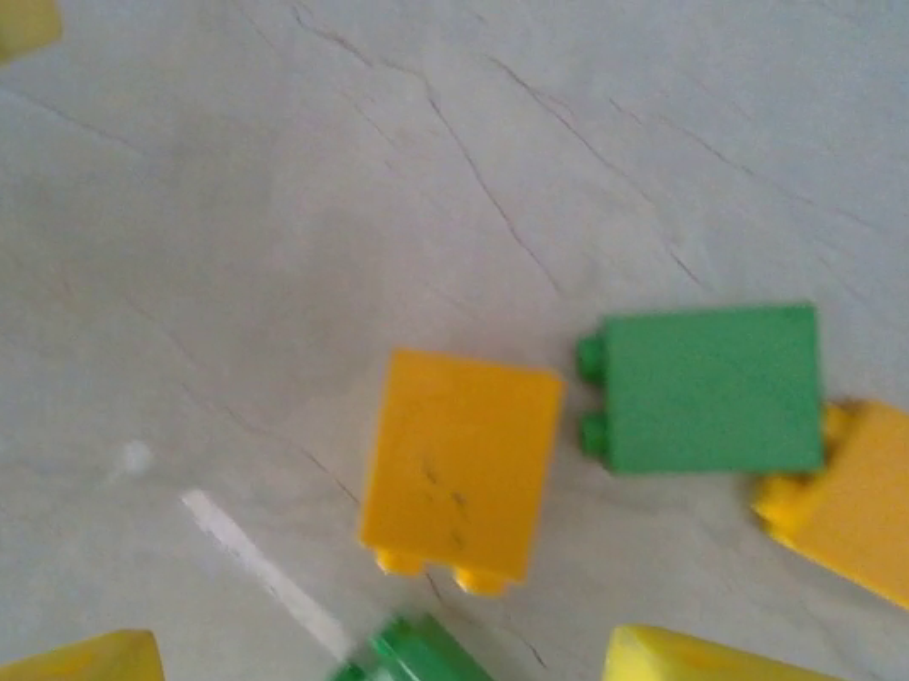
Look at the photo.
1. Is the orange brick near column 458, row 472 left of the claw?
no
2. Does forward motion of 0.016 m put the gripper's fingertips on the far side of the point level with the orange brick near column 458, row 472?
no
